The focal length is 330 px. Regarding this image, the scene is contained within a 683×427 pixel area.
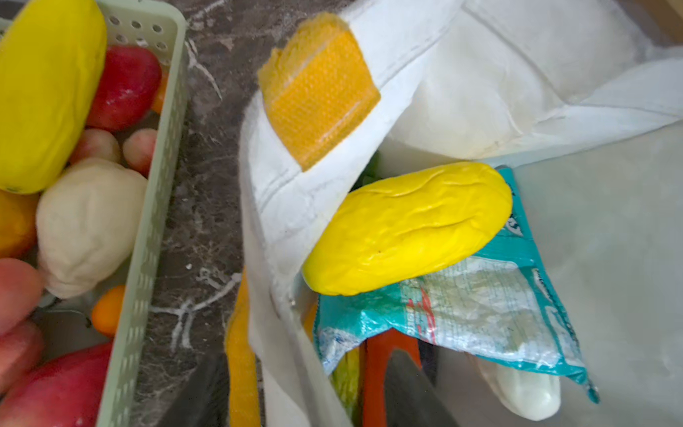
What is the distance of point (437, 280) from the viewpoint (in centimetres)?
20.1

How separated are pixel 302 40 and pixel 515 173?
20.2 centimetres

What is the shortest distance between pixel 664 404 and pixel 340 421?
0.20m

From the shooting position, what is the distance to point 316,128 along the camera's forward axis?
4.14 inches

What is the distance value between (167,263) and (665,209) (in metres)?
0.30

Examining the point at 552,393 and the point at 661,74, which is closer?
the point at 661,74

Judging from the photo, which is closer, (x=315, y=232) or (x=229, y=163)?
(x=315, y=232)

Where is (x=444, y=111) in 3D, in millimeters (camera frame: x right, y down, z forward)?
(51, -50, 174)

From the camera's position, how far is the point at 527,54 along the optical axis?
0.438 ft

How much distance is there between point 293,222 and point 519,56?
10.8cm

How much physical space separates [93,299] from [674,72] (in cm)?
32.0

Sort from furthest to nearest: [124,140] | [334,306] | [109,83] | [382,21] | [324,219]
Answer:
1. [124,140]
2. [109,83]
3. [334,306]
4. [324,219]
5. [382,21]

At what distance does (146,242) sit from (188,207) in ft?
0.27

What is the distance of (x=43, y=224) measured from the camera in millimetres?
179

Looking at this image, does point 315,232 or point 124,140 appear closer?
point 315,232

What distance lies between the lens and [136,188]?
0.660 feet

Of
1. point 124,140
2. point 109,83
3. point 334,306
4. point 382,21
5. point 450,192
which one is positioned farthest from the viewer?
point 124,140

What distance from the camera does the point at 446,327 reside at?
17.9 centimetres

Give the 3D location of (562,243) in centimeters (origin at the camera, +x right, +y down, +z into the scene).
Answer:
(13.1, 1.5, 21.9)

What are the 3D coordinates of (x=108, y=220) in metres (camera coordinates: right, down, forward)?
(-0.141, 0.004, 0.188)

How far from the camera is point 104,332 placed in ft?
0.67

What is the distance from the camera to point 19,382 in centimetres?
17.3

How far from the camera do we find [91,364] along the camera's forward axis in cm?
18.2
